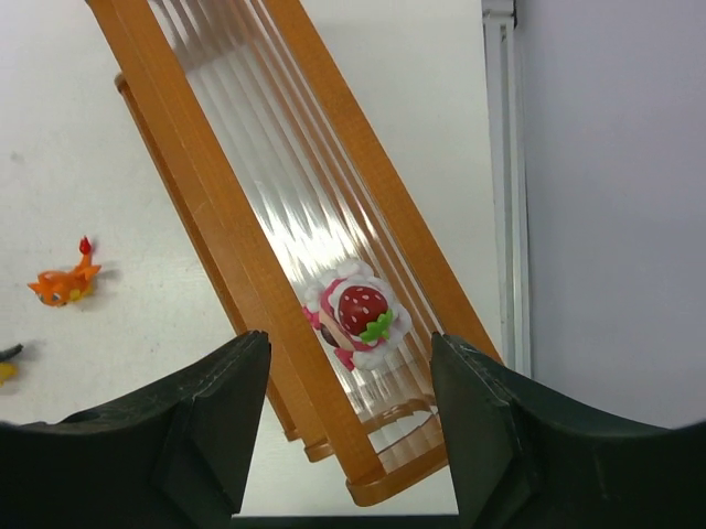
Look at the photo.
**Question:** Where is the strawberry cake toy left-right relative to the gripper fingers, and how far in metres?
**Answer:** 0.005 m to the right.

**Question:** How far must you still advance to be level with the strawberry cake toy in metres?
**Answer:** About 0.020 m.

